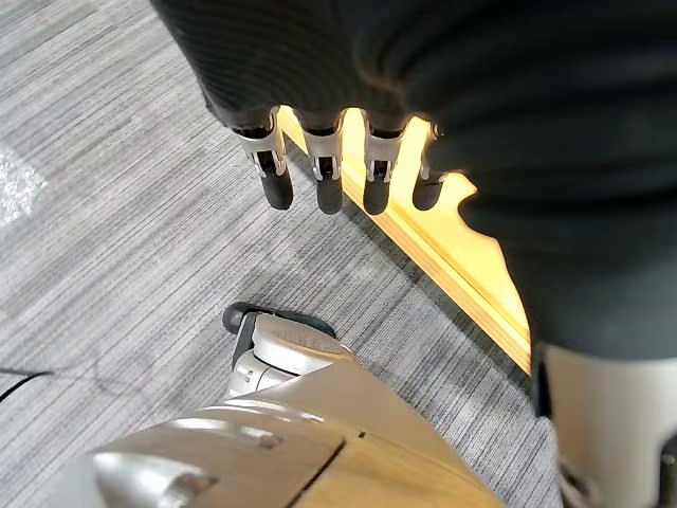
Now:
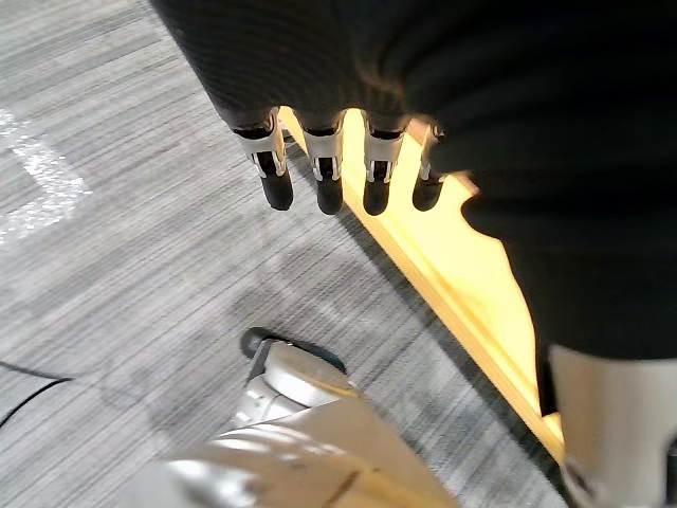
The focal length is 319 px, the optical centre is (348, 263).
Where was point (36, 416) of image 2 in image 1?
[28, 413]
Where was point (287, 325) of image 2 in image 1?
[270, 297]
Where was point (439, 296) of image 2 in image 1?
[416, 245]
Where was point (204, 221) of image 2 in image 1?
[170, 199]
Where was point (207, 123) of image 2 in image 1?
[158, 93]
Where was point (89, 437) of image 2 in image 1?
[84, 428]
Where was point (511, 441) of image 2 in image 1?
[510, 386]
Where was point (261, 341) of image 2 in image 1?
[243, 315]
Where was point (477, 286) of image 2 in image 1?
[455, 229]
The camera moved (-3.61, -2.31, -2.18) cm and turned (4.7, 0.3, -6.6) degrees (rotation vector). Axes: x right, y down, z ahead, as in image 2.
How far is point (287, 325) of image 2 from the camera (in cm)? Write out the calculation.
Same point in image 1: (270, 297)
Lens distortion: small
With the camera's turn undone = (270, 297) rotated by (-4.7, -0.3, 6.6) degrees = (262, 314)
Parallax in x = 262 − 287 = -25 px
Pixels from centre = 262 − 348 = -86 px
Depth = (focal length × move right − pixels from centre × move ahead) / parallax = (319 × (-3.61) − (-86) × (-2.18)) / (-25) = (-1151.59 − 187.48) / (-25) = -1339.07 / (-25) = 53.6 cm
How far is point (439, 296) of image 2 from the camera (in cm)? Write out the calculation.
Same point in image 1: (416, 245)
Lens distortion: small
With the camera's turn undone = (416, 245) rotated by (-4.7, -0.3, 6.6) degrees = (414, 279)
Parallax in x = 414 − 439 = -25 px
Pixels from centre = 414 − 348 = 66 px
Depth = (focal length × move right − pixels from centre × move ahead) / parallax = (319 × (-3.61) − 66 × (-2.18)) / (-25) = (-1151.59 − (-143.88)) / (-25) = -1007.71 / (-25) = 40.3 cm
